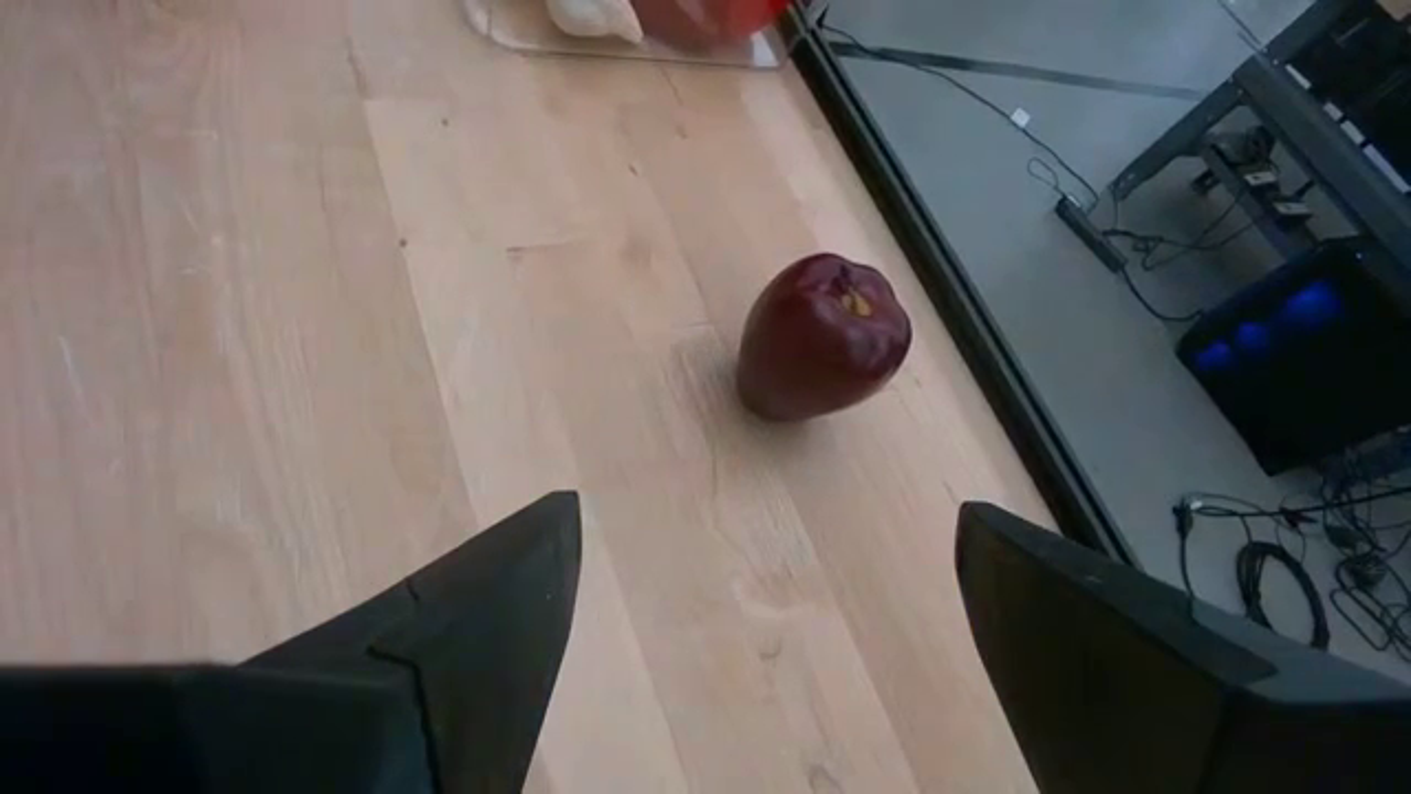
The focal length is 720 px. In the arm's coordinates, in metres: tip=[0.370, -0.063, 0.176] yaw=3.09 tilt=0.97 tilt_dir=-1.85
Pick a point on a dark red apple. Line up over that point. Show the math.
Dark red apple: at (825, 342)
Going straight down, the gripper lands at: (576, 717)
Gap right in the picture ≈ 0.078 m
Gap up in the picture ≈ 0.138 m
Picture right, in the arm's axes = (cos(yaw), sin(yaw)) = (cos(3.09), sin(3.09)) = (-0.999, 0.052)
Picture up, in the arm's axes = (-sin(yaw), cos(yaw)) = (-0.052, -0.999)
Move = gap right × picture right + gap up × picture up = 0.078 × (-0.999, 0.052) + 0.138 × (-0.052, -0.999) = (-0.085, -0.134) m
Target = tip + move = (0.370, -0.063) + (-0.085, -0.134) = (0.285, -0.197) m
Length of the move = √((-0.085)² + (-0.134)²) = 0.159 m
Lined up before the move (within 0.02 m)? 0.159 ≥ 0.02, so no
